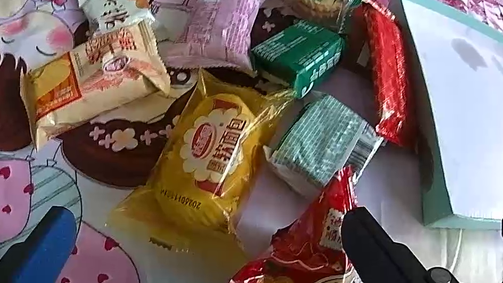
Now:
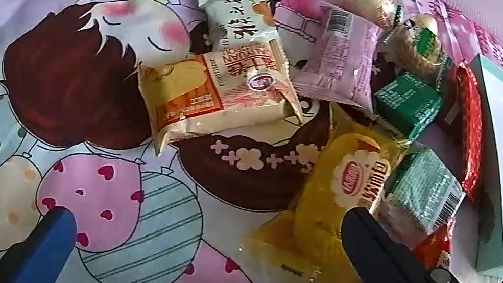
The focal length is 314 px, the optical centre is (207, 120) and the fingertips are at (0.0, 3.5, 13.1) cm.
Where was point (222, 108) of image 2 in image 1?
[80, 95]
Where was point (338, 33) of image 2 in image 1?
out of view
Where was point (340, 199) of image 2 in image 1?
[188, 164]
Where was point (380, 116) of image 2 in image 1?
[265, 71]
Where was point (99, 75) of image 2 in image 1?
out of view
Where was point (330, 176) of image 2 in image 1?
[180, 142]
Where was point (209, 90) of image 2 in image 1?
[71, 82]
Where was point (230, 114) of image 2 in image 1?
[90, 100]
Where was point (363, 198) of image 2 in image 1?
[213, 160]
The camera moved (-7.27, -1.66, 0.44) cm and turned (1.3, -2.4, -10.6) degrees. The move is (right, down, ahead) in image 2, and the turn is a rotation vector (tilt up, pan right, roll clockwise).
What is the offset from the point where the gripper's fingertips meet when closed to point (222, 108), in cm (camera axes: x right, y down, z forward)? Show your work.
Same point in image 1: (80, 95)
Lens distortion: small
Corrected for the turn = (80, 95) rotated by (-1.3, 2.4, 10.6) degrees = (101, 81)
Disparity in x = 101 − 222 = -121 px
Pixels from centre = 101 − 207 = -106 px
Depth = (focal length × move right − pixels from centre × move ahead) / disparity = (314 × (-7.27) − (-106) × 0.44) / (-121) = (-2282.78 − (-46.64)) / (-121) = -2236.14 / (-121) = 18.5 cm
Right of the camera = (x − centre x) × depth / focal length = (222 − 207) × 18.5 / 314 = 0.9 cm
Down from the camera = (y − centre y) × depth / focal length = (108 − 120) × 18.5 / 314 = -0.7 cm
From the fingertips = (right, down, depth) − fingertips = (0.9, -0.7, 18.5) − (0.0, 3.5, 13.1) = (0.9, -4.2, 5.4) cm
Would the fingertips close on that exact spot? no
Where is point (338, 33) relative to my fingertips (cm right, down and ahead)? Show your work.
Same point in image 1: out of view, so can't triangulate
Depth ≈ 21.8 cm
Right of the camera ≈ 10.0 cm
Down from the camera ≈ -6.6 cm
From the fingertips = (right, down, depth) − fingertips = (10.0, -6.6, 21.8) − (0.0, 3.5, 13.1) = (10.0, -10.1, 8.7) cm
Would the fingertips close on that exact spot? no
